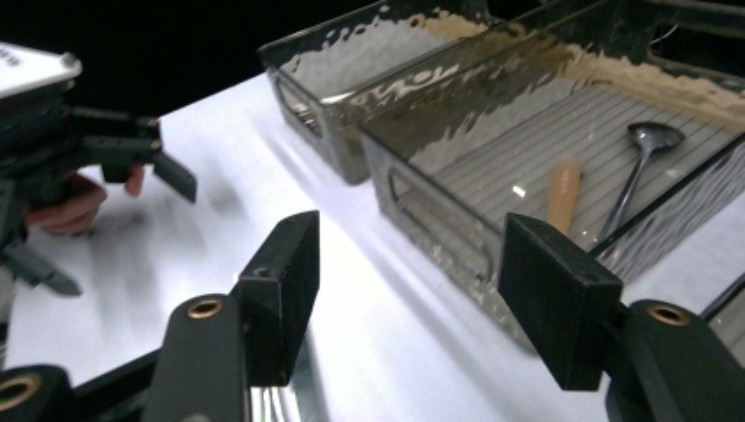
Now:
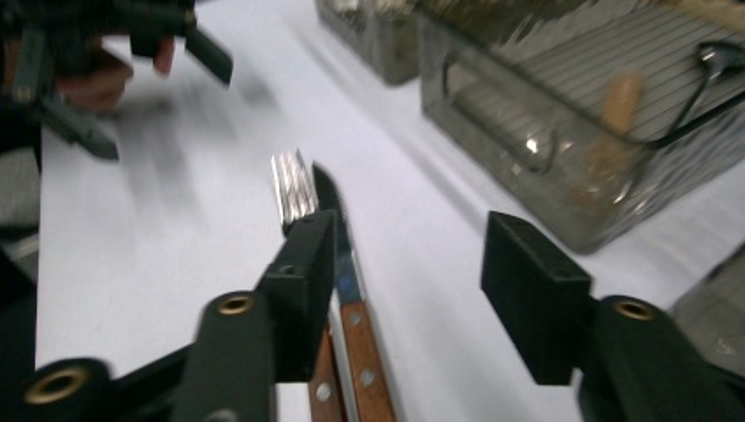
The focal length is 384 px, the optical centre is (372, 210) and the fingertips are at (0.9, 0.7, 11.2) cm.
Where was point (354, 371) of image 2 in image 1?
out of view
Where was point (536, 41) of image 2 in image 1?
[483, 131]
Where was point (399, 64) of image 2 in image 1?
[357, 163]
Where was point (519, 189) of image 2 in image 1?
[473, 291]
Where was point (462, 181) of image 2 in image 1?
[421, 283]
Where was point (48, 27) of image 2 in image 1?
[17, 174]
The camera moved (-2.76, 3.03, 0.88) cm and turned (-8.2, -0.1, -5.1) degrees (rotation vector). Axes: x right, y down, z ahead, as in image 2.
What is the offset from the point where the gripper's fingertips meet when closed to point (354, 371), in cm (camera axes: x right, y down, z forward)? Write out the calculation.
Same point in image 1: out of view, so can't triangulate
Depth ≈ 16.3 cm
Right of the camera = (x - centre x) · depth / focal length = (354 - 372) · 16.3 / 384 = -0.8 cm
Down from the camera = (y - centre y) · depth / focal length = (371 - 210) · 16.3 / 384 = 6.8 cm
Offset = (right, down, depth) - fingertips = (-0.8, 6.8, 16.3) - (0.9, 0.7, 11.2) = (-1.7, 6.1, 5.1) cm
Would closing now pinch that exact spot? no
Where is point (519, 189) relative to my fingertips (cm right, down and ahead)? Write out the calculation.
Same point in image 1: (473, 291)
Lens distortion: small
Without the rotation = (473, 291) rotated by (8.2, 0.1, 5.1) degrees = (467, 243)
Disparity in y = 243 - 189 = 54 px
Pixels from centre = 243 - 210 = 33 px
Depth = (focal length · move down - pixels from centre · move ahead) / disparity = (384 · 3.03 - 33 · 0.88) / 54 = (1163.52 - 29.04) / 54 = 1134.48 / 54 = 21.0 cm
Right of the camera = (x - centre x) · depth / focal length = (519 - 372) · 21.0 / 384 = 8.0 cm
Down from the camera = (y - centre y) · depth / focal length = (189 - 210) · 21.0 / 384 = -1.1 cm
Offset = (right, down, depth) - fingertips = (8.0, -1.1, 21.0) - (0.9, 0.7, 11.2) = (7.1, -1.8, 9.8) cm
Would closing now pinch that exact spot? no
